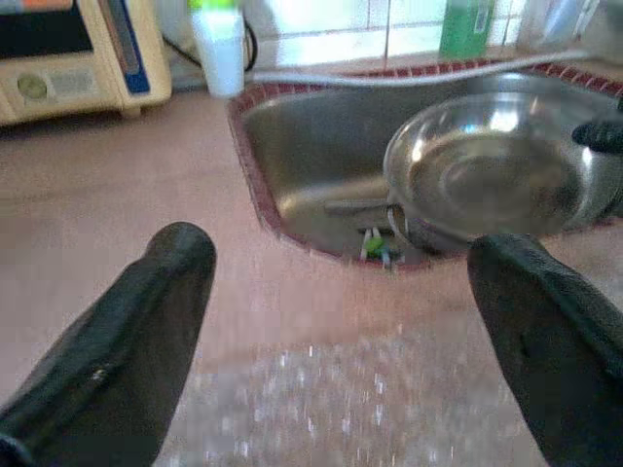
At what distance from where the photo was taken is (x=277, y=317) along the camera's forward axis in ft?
0.566

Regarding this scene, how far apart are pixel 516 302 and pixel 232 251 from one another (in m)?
0.155

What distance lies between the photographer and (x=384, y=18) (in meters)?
0.527

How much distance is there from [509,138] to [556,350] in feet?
1.200

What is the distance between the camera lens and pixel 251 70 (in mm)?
499

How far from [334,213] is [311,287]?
0.309 metres

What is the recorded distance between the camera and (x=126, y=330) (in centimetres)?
6.1

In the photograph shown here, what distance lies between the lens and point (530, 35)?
53.8cm

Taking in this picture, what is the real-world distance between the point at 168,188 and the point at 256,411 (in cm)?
18.0

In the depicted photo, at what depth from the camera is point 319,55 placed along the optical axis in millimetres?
527

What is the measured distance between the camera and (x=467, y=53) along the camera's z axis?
528 millimetres

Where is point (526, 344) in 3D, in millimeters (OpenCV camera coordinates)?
(42, 22, 78)

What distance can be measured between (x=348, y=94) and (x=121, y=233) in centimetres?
33.3

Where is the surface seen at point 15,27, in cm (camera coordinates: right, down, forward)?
(-22.0, -15.3, 28.8)

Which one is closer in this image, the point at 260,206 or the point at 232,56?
the point at 260,206

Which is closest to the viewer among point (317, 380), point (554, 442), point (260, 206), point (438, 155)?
point (554, 442)

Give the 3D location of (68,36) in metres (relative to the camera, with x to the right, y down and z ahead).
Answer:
(-0.189, -0.153, 0.300)

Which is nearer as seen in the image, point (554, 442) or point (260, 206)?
point (554, 442)

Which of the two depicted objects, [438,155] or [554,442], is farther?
[438,155]

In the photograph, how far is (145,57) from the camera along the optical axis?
12.94 inches

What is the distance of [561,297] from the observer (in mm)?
69

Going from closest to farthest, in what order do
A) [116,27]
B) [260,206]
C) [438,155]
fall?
[260,206] → [116,27] → [438,155]

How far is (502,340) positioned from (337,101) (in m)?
0.426
